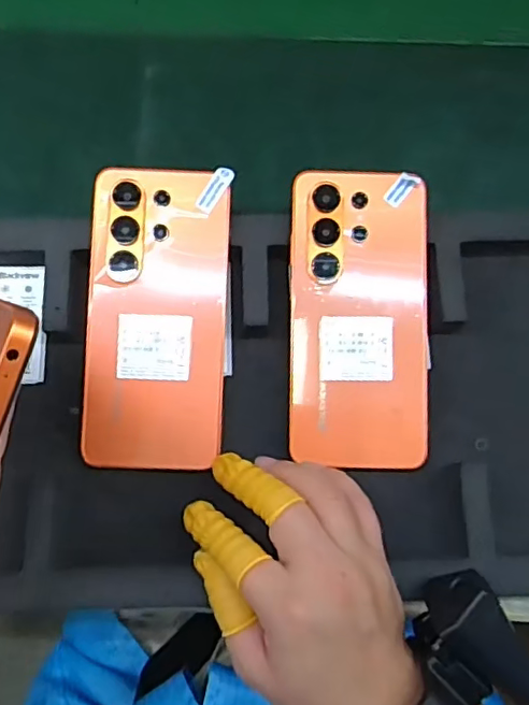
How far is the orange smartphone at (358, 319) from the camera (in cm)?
34.6
